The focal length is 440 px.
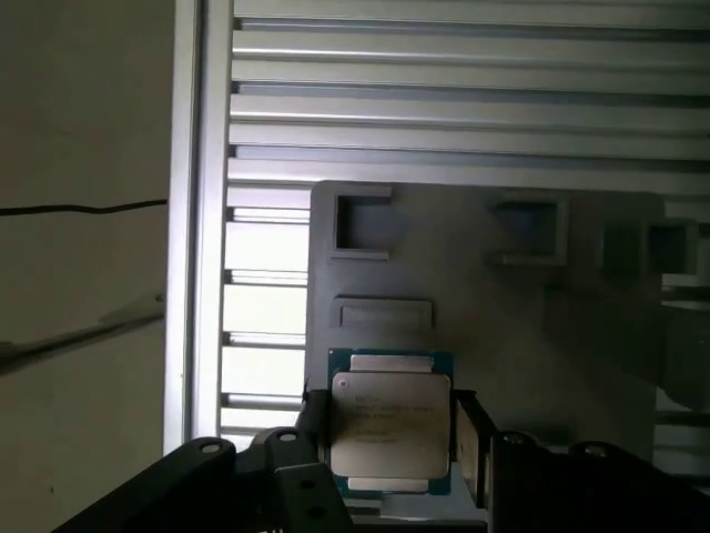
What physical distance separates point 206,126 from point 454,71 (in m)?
0.160

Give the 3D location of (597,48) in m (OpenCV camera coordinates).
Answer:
(0.149, -0.139, 0.269)

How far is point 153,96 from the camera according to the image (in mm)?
1088

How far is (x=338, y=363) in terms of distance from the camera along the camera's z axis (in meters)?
0.161

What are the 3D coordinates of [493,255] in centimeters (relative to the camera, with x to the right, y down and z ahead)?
(8.4, -1.0, 26.8)

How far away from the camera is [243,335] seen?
28.1 centimetres

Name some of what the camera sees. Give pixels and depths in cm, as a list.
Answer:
- cpu (391, 426): 15.5 cm

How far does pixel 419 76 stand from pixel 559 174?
0.349ft

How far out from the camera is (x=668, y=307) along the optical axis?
268 mm

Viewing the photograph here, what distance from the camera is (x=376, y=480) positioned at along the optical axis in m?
0.156

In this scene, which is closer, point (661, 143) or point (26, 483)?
point (661, 143)

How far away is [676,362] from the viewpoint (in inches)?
10.11

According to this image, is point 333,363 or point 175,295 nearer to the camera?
point 333,363

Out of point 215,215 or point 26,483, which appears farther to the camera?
point 26,483

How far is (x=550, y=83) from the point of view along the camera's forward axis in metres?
0.270

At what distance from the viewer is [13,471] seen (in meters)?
1.144

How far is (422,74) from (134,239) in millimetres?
1024

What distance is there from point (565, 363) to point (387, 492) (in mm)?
165
